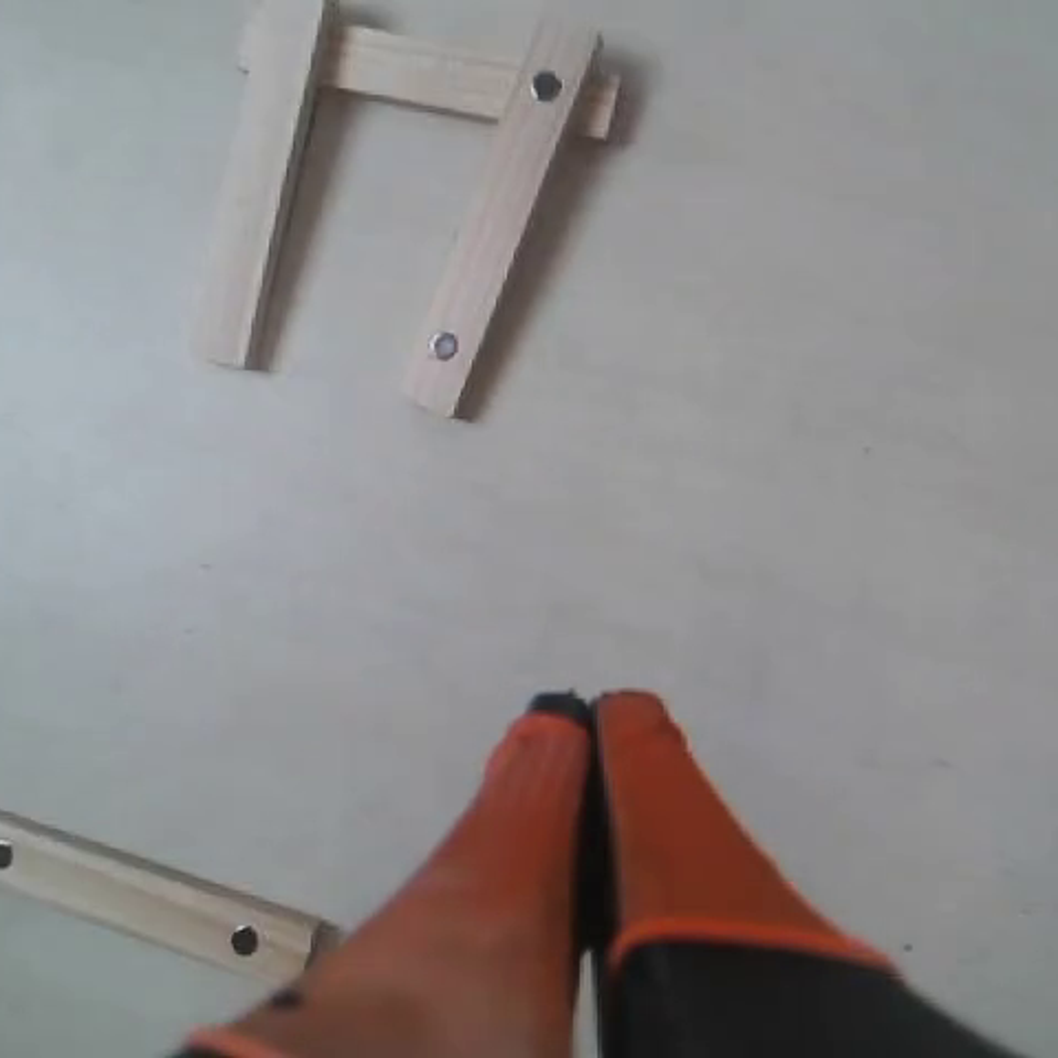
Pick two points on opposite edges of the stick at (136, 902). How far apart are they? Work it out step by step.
Actual size ≈ 2.0 cm
Endpoints: (126, 933), (150, 860)
Apparent size = sqrt((150 - 126)^2 + (933 - 860)^2) = 77 px
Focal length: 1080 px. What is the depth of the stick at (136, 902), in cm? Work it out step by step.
Depth = focal length * actual size / apparent size = 1080 * 2.0 / 77 = 28.1 cm
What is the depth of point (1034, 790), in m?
0.268
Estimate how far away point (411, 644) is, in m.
0.294
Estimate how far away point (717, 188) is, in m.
0.292
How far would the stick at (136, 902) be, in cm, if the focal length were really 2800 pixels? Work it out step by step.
Depth = focal length * actual size / apparent size = 2800 * 2.0 / 77 = 72.7 cm
